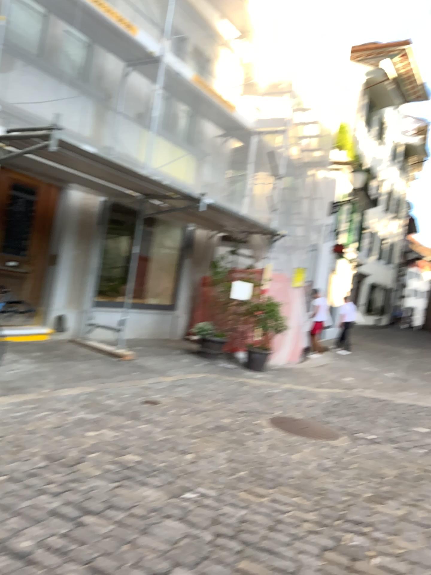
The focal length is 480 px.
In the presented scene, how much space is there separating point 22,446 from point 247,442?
1.75 m

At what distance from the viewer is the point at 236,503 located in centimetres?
287

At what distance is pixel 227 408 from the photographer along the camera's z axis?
496 cm

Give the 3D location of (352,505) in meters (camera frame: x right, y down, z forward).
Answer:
(0.87, 1.42, 3.04)

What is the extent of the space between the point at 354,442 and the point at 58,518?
278 centimetres

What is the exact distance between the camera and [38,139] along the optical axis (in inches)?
175

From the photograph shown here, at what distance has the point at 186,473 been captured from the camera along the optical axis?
3.20 metres

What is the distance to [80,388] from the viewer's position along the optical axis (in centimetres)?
490

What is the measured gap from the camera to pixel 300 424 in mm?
4699

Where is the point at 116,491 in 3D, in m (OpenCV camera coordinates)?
(-0.57, 1.23, 2.81)

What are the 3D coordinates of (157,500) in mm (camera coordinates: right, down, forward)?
(-332, 1267, 2766)

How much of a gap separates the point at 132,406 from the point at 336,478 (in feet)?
6.60

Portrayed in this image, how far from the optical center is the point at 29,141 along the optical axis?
4395 millimetres

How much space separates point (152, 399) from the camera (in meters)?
4.90

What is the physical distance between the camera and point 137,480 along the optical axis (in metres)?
2.99
